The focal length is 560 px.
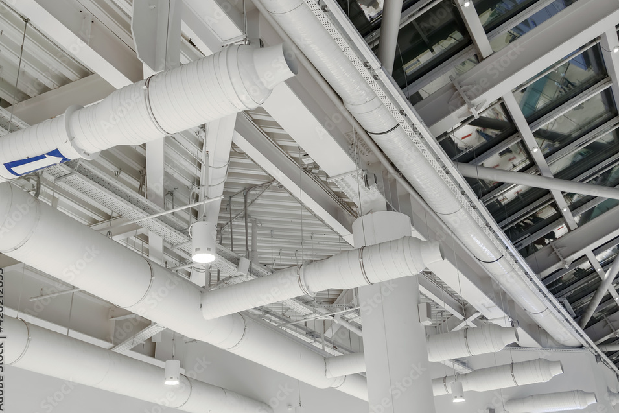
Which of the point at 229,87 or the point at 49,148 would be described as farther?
the point at 49,148

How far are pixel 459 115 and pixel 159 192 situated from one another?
4405 millimetres

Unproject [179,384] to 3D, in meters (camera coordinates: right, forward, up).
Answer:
(-2.66, 11.43, -3.66)

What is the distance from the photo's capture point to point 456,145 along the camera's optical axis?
9274 mm

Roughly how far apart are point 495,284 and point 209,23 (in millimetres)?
9079

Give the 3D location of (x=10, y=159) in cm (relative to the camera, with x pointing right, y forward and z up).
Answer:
(-236, 439, 37)

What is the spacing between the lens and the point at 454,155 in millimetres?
9376

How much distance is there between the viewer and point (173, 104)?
11.7ft

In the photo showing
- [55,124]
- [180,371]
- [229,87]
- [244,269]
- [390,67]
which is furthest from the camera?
[180,371]

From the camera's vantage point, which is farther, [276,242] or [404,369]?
[276,242]

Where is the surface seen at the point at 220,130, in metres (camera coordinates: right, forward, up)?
(-1.06, 6.64, 0.90)

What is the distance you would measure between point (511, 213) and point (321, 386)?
536cm

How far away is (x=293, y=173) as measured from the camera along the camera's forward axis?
27.3 ft

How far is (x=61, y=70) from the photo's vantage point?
6844 millimetres

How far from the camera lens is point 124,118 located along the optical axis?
373 cm

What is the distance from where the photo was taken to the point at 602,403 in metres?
16.4

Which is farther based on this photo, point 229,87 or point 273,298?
point 273,298

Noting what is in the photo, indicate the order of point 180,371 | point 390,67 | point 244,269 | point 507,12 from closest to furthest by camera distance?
point 390,67 < point 507,12 < point 244,269 < point 180,371

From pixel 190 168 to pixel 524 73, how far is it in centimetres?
516

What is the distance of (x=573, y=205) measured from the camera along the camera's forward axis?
1163 centimetres

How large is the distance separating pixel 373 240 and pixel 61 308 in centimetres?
775

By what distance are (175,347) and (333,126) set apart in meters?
10.3

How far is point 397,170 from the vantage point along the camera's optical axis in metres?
8.20
